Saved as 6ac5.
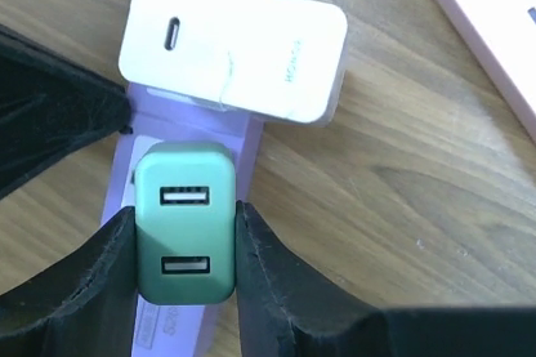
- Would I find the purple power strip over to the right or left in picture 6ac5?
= left
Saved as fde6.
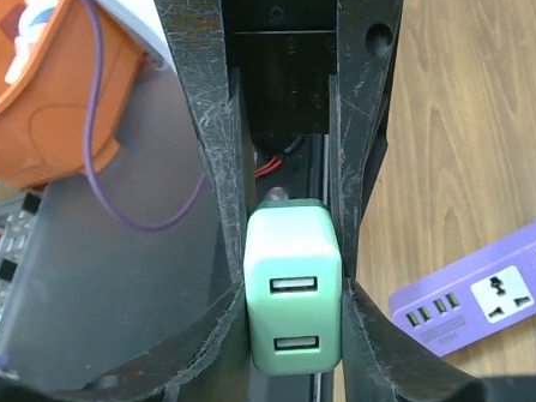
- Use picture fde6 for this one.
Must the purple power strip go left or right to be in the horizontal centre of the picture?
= left
